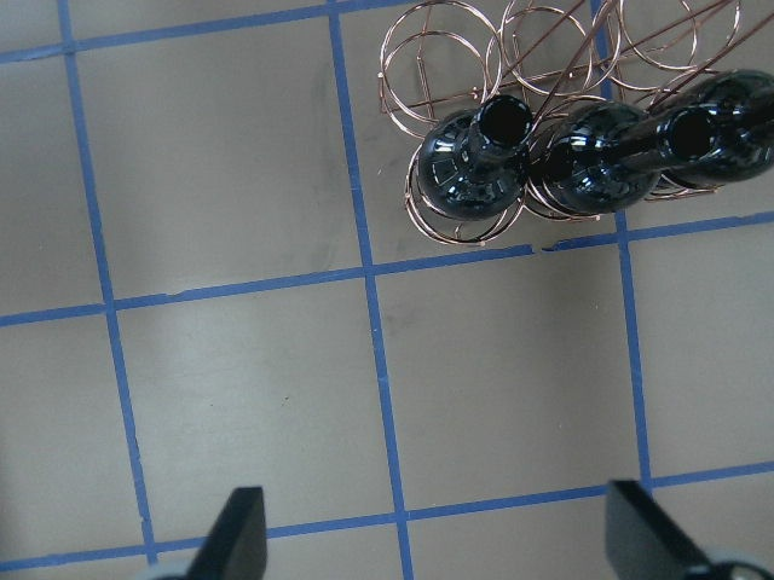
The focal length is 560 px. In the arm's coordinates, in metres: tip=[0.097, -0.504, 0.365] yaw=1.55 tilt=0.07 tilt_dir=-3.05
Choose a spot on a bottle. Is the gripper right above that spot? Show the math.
Bottle: at (606, 157)
Where the gripper would land: (407, 343)
Offset right in the image ≈ 0.116 m
Offset up in the image ≈ 0.131 m
Image right, in the arm's axes = (cos(yaw), sin(yaw)) = (cos(1.55), sin(1.55)) = (0.021, 1.000)
Image up, in the arm's axes = (-sin(yaw), cos(yaw)) = (-1.000, 0.021)
Move = offset right × image right + offset up × image up = 0.116 × (0.021, 1.000) + 0.131 × (-1.000, 0.021) = (-0.129, 0.119) m
Goal = tip + move = (0.097, -0.504) + (-0.129, 0.119) = (-0.032, -0.385) m
Distance to move = √((-0.129)² + 0.119²) = 0.176 m
Lined up (within 0.02 m)? 0.176 ≥ 0.02, so no
